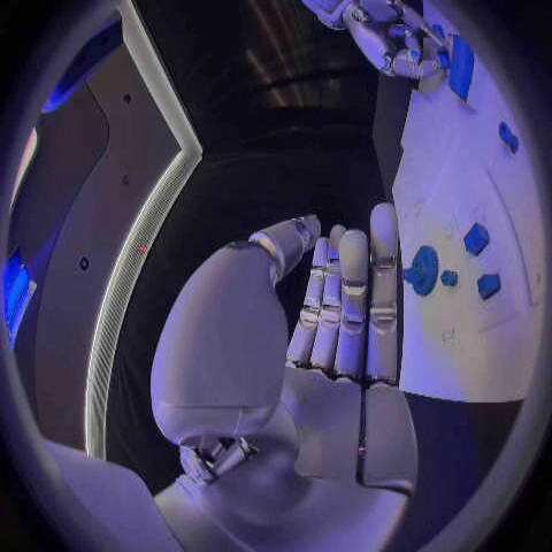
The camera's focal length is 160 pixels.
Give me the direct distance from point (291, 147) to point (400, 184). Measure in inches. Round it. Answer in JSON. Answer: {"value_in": 36}
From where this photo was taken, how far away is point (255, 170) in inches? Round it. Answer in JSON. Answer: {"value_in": 38}
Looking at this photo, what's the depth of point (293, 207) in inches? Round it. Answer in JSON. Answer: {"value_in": 30}
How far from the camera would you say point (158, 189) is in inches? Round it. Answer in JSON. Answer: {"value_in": 45}
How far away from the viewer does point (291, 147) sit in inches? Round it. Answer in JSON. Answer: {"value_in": 37}
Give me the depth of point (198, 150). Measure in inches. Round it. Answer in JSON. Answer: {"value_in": 51}
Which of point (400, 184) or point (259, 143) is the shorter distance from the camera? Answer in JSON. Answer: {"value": "point (400, 184)"}
